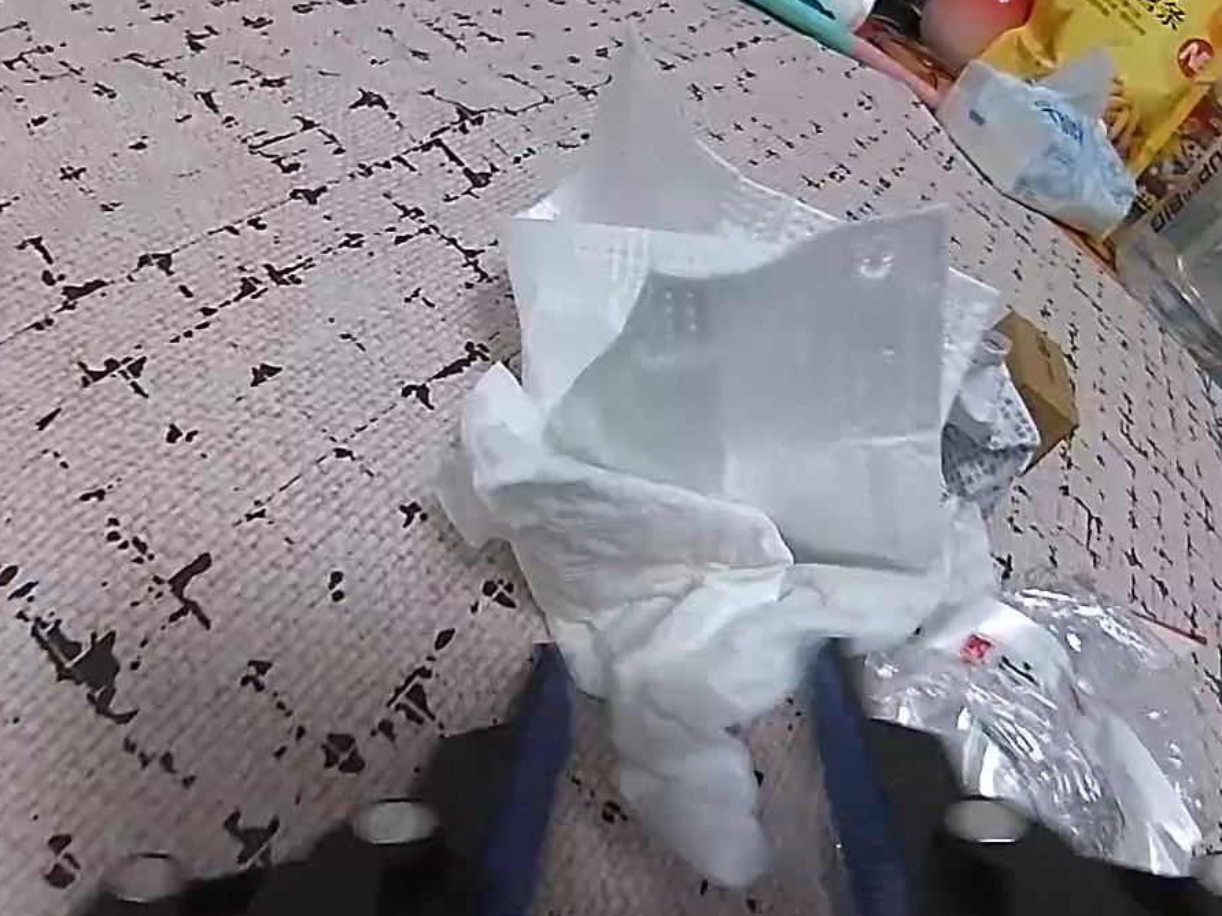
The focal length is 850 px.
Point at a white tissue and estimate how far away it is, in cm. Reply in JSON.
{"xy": [712, 475], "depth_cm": 12.4}
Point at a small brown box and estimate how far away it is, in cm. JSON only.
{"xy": [1032, 358], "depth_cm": 25.5}
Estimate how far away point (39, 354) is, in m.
0.123
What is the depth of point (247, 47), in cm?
20.8
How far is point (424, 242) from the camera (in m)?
0.194
